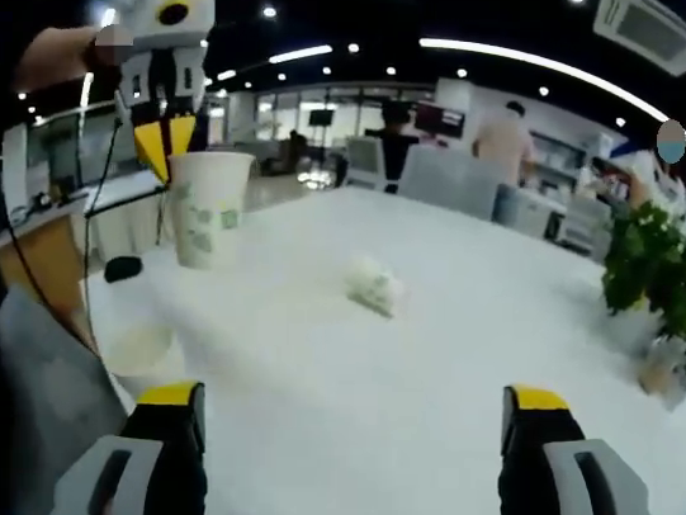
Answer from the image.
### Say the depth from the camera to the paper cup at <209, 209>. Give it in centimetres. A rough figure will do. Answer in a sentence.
By my estimate, the paper cup at <209, 209> is 16 cm from the camera.

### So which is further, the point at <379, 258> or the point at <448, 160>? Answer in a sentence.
Measured from the camera, the farther of the point at <379, 258> and the point at <448, 160> is the point at <448, 160>.

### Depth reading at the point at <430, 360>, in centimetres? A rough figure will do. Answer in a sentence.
Along the camera's viewing axis, the point at <430, 360> is 33 cm out.

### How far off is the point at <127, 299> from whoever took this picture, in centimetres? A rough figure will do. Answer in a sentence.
Looking through the camera, the point at <127, 299> is about 37 cm away.

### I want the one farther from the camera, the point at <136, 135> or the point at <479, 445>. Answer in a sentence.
Between the point at <479, 445> and the point at <136, 135>, the one that lies farther from the camera is the point at <479, 445>.

